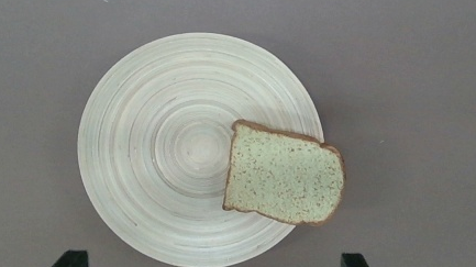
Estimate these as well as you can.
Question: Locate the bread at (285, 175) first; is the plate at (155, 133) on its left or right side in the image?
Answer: Left.

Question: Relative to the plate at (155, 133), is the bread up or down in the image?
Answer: Down.

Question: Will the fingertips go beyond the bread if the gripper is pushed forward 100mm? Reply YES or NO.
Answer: NO.

